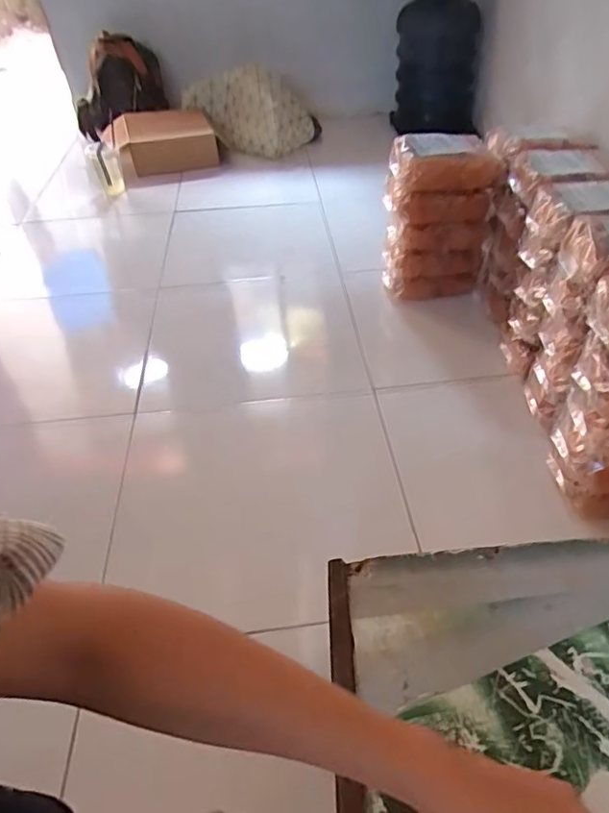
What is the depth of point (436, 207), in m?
1.020
